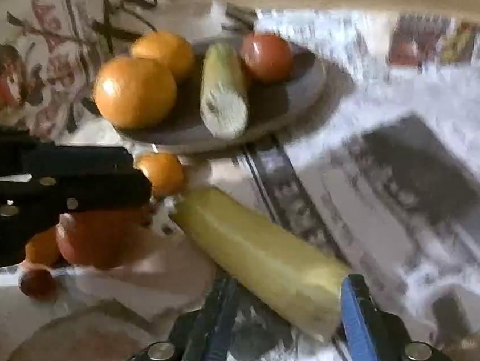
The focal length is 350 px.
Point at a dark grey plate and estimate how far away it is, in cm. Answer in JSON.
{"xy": [275, 105], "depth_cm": 28.2}
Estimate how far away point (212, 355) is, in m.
0.08
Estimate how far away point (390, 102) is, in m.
0.28
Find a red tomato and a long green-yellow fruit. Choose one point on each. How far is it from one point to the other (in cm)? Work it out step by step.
Red tomato: pixel (265, 51), depth: about 28.2 cm
Long green-yellow fruit: pixel (281, 268), depth: about 14.9 cm
Offset across the image: about 15.6 cm
Depth offset = 28.2 - 14.9 = 13.3 cm
Total distance = sqrt(offset across the image^2 + depth offset^2) = sqrt(15.6^2 + 13.3^2) = 20.5 cm
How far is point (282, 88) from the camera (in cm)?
30.0
